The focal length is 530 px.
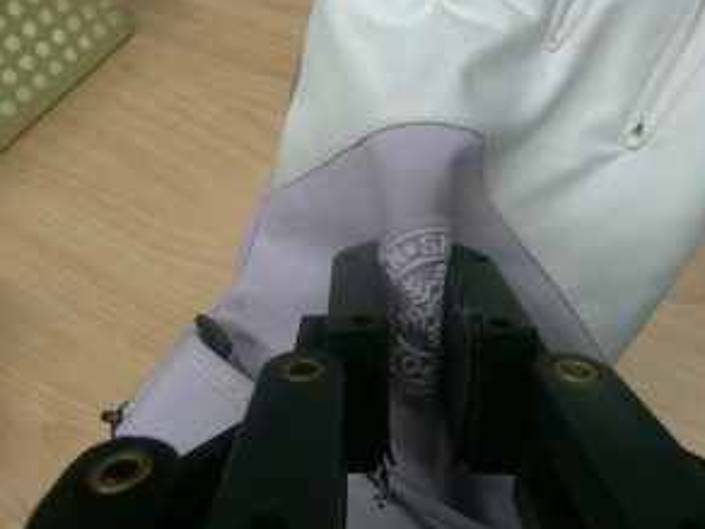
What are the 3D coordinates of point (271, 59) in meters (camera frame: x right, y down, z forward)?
(-0.060, -0.153, 0.390)

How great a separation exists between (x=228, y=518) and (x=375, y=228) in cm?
6.9

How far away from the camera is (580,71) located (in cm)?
11.5

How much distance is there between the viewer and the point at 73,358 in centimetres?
28.3

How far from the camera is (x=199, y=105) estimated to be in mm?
372

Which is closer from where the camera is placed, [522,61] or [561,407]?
[561,407]

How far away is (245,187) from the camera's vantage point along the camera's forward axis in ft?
1.088

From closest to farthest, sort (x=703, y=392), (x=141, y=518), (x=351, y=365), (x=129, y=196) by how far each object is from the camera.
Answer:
(x=141, y=518) < (x=351, y=365) < (x=703, y=392) < (x=129, y=196)

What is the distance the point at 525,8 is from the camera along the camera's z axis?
10.9 centimetres

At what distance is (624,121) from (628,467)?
3.60 inches

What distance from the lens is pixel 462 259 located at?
9.5cm

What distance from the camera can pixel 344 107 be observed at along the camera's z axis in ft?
0.350

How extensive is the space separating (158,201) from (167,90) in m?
0.102

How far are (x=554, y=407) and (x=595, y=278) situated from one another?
0.213 ft

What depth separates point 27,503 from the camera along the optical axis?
0.248m

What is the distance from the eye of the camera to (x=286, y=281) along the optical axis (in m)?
0.121

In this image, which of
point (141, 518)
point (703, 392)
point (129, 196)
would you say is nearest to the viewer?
point (141, 518)

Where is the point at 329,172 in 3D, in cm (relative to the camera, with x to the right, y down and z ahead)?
(-0.5, -1.9, 10.9)

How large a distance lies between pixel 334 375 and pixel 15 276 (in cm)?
31.4

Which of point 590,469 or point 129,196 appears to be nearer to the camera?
point 590,469

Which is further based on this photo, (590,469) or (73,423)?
(73,423)

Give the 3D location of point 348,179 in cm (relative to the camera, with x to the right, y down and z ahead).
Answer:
(-0.1, -1.7, 10.7)

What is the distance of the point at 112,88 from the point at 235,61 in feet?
0.305
